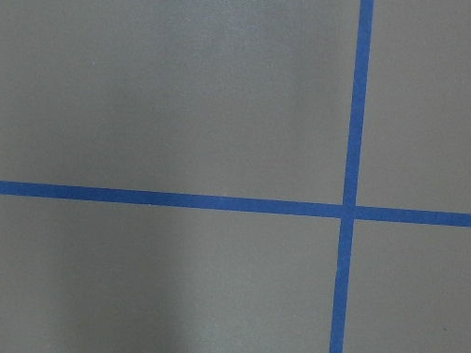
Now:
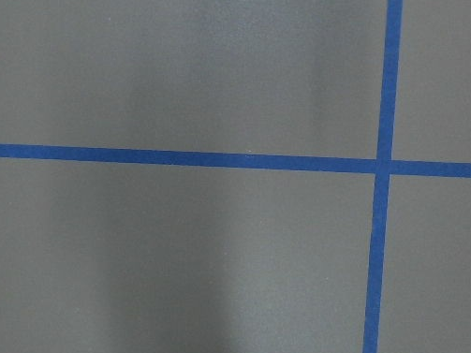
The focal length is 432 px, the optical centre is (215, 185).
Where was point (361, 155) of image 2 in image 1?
[328, 201]
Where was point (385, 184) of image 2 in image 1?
[349, 228]
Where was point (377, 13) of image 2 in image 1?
[345, 68]
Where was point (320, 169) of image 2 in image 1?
[289, 213]
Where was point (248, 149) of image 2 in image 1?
[221, 191]
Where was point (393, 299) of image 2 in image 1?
[355, 336]
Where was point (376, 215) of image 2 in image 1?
[341, 257]
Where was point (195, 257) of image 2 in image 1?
[167, 294]
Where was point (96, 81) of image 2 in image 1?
[74, 121]
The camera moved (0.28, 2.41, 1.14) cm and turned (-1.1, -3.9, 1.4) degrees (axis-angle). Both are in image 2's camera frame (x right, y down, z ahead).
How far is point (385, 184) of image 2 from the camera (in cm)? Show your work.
Same point in image 1: (349, 228)
Lens distortion: small
Without the rotation = (349, 228) rotated by (1.1, 3.9, -1.4) degrees = (383, 217)
Disparity in y = 217 - 184 = 33 px
Pixels from centre = 217 - 185 = 32 px
Depth = (focal length × move down - pixels from centre × move ahead) / disparity = (432 × 2.41 - 32 × 1.14) / 33 = (1041.12 - 36.48) / 33 = 1004.64 / 33 = 30.4 cm
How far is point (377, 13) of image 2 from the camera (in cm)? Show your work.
Same point in image 1: (345, 68)
Lens distortion: small
Without the rotation = (345, 68) rotated by (1.1, 3.9, -1.4) degrees = (375, 53)
Disparity in y = 53 - 13 = 40 px
Pixels from centre = 53 - 185 = -132 px
Depth = (focal length × move down - pixels from centre × move ahead) / disparity = (432 × 2.41 - (-132) × 1.14) / 40 = (1041.12 - (-150.48)) / 40 = 1191.6 / 40 = 29.8 cm
